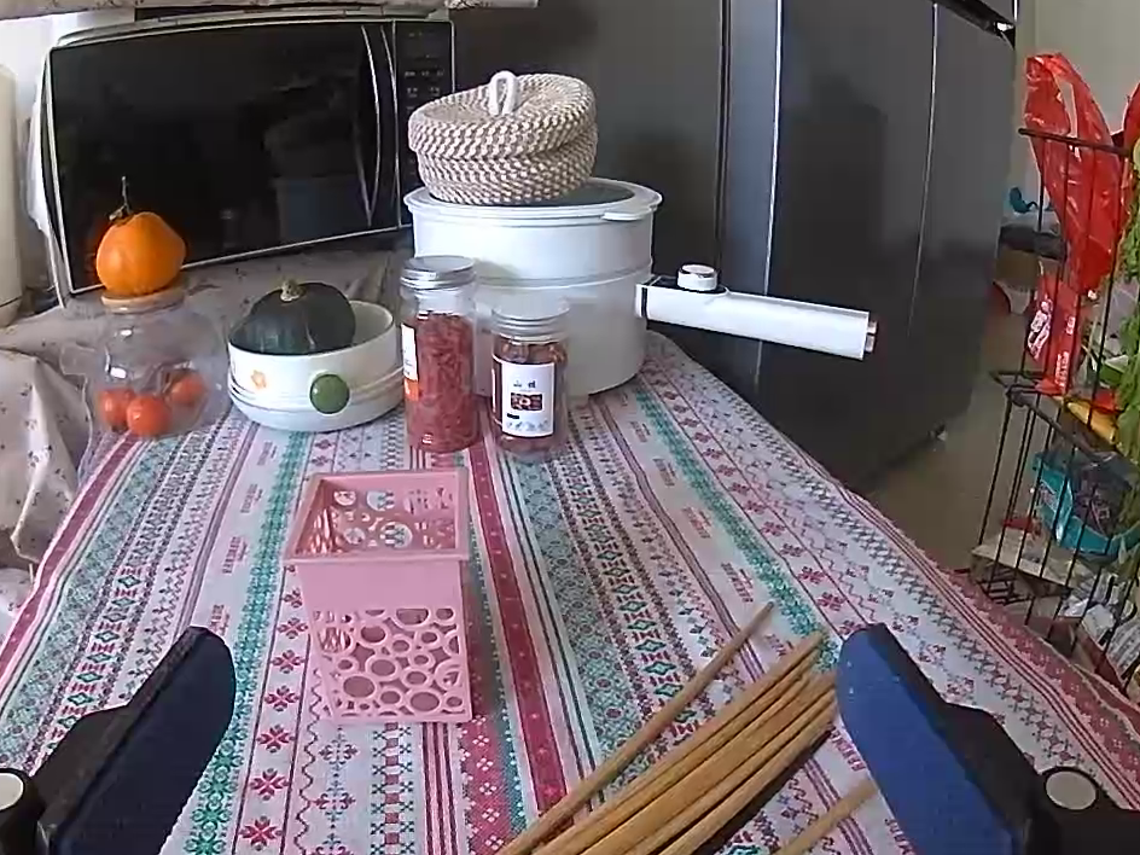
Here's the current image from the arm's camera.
**Of the two sideways gaps around the green squash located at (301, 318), is the gap to the left border the smaller one?**
Yes.

**Would the green squash survive a crop that discards the left half of the image?**
No.

